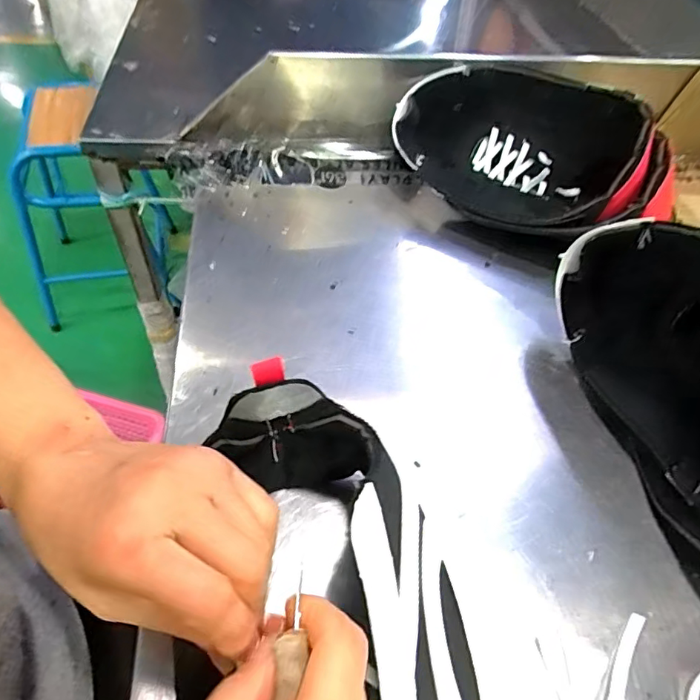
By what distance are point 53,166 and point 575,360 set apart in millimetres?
1219

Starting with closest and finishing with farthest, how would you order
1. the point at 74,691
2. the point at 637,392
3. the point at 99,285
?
the point at 74,691
the point at 637,392
the point at 99,285

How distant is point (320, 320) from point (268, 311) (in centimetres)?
4.3

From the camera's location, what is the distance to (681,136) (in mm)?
601

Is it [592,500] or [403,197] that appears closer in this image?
[592,500]

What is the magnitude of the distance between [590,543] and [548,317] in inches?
7.63

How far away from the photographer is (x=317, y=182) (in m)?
0.551

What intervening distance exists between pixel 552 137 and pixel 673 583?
41.1 centimetres

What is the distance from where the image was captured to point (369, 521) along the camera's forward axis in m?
0.228

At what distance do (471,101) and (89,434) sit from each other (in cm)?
47.7

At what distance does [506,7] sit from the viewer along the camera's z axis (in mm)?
1425

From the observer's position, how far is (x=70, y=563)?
19.8 cm

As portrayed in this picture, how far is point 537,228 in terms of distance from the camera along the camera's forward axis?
46.7 cm

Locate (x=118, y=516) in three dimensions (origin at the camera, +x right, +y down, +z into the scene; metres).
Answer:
(-0.086, 0.062, 0.190)

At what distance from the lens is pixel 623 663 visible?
271 mm

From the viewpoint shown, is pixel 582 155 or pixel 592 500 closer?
pixel 592 500

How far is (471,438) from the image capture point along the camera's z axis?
1.176 feet

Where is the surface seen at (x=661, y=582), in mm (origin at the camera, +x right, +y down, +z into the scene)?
(184, 137, 302)

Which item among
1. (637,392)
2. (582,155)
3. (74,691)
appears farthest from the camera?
(582,155)

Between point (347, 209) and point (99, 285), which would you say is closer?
point (347, 209)

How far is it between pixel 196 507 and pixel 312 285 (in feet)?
0.894

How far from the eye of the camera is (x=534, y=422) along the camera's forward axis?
0.371 m

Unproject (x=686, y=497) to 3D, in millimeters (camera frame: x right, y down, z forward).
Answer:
(209, 91, 317)
